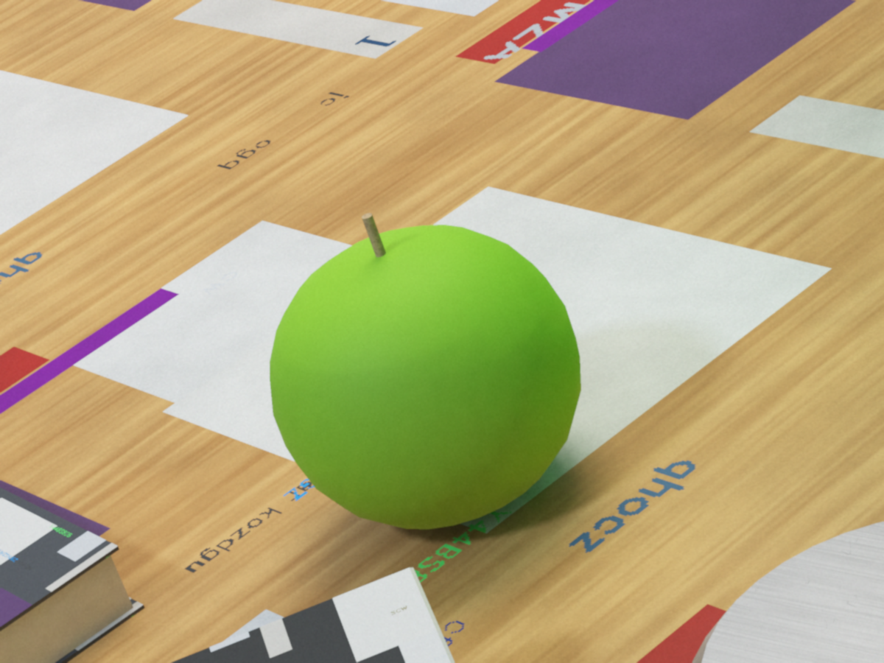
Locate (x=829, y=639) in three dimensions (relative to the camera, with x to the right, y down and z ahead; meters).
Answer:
(0.072, 0.057, 0.550)

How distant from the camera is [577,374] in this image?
68.0 cm

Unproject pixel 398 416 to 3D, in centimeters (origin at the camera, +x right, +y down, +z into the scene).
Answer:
(-0.9, 1.9, 65.4)

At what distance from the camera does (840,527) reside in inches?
25.34

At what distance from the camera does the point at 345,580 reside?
68.7 centimetres

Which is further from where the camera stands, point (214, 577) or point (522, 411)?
point (214, 577)

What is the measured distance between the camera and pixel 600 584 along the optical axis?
65.3 centimetres

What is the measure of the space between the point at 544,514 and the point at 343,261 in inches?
2.93

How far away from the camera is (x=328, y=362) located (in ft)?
2.17

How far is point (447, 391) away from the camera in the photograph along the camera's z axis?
25.72 inches

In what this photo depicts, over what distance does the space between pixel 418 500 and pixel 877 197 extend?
0.17m

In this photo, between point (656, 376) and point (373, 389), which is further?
point (656, 376)

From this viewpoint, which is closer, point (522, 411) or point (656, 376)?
point (522, 411)

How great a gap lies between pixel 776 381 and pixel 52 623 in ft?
0.59

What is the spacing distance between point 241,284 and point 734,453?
20.3 cm

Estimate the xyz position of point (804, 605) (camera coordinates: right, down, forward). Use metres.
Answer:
(0.068, 0.052, 0.562)

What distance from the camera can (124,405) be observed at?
797 mm

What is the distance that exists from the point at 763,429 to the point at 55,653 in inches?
6.79

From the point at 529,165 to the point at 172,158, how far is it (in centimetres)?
13.8

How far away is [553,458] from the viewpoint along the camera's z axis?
680 millimetres

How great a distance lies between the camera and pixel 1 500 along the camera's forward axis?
732 mm
